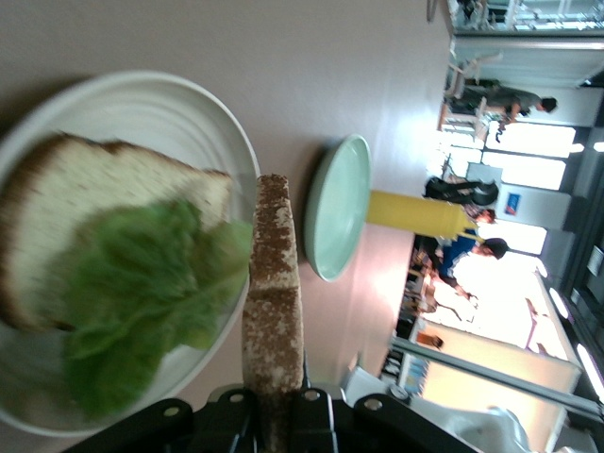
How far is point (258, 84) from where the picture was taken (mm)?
302 mm
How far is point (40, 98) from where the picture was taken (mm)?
159 mm
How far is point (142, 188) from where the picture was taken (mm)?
195 mm
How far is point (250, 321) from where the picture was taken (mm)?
124 mm
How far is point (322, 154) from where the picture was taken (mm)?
453 mm
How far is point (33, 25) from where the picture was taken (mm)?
152 mm
